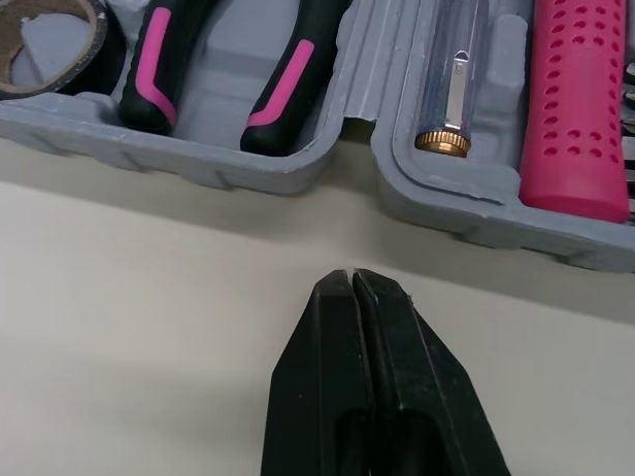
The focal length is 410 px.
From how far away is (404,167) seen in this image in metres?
0.089

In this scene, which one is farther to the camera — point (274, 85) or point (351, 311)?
point (274, 85)

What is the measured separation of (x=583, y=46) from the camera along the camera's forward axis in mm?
101

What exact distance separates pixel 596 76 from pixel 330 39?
0.212 feet

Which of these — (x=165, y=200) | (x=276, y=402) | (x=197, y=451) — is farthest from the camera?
(x=165, y=200)

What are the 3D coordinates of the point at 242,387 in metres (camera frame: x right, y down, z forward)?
(-0.017, 0.034, 0.091)

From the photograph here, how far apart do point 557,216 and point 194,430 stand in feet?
0.297

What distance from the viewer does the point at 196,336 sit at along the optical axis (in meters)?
0.096

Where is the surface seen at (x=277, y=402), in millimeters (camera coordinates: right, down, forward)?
(-6, 25, 60)

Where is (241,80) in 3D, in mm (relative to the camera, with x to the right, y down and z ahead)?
(-21, -43, 113)

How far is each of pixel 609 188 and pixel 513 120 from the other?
3.1 cm

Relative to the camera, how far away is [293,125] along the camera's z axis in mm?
98

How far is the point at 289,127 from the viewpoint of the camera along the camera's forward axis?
0.097 m

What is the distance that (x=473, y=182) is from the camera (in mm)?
89

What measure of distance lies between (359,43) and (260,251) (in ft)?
0.191

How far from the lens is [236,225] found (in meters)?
0.104

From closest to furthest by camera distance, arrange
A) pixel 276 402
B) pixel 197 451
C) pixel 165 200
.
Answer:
1. pixel 276 402
2. pixel 197 451
3. pixel 165 200

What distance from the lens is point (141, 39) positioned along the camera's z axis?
102 millimetres

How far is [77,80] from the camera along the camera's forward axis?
4.20 inches

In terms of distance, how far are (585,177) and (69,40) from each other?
140mm

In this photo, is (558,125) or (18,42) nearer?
(558,125)

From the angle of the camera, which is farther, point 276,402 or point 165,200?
point 165,200

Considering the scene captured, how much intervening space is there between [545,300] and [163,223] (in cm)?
9.7
